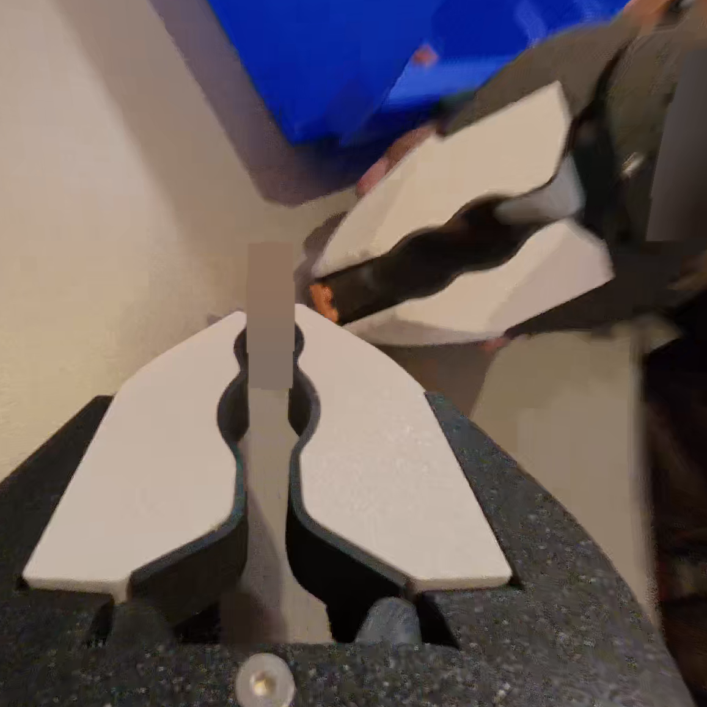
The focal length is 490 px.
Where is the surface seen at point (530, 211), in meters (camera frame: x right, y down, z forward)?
(0.064, -0.054, 0.201)

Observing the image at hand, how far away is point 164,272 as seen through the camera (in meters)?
0.156

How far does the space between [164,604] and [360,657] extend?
3.0 centimetres

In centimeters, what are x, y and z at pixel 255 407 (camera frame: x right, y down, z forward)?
(-3.5, 1.8, 16.5)

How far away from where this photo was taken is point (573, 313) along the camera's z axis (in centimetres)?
18.4

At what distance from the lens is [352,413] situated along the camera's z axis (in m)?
0.092

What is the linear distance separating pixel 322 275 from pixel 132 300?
62mm

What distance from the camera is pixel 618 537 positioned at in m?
0.304

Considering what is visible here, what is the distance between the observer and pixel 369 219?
6.34 inches

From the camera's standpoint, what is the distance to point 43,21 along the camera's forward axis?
0.499 feet

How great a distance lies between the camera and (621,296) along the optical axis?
18.8 cm

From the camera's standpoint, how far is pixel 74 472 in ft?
0.236

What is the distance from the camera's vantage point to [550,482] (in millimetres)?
275

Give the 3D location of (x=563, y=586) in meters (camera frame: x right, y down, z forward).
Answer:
(0.025, 0.030, 0.068)
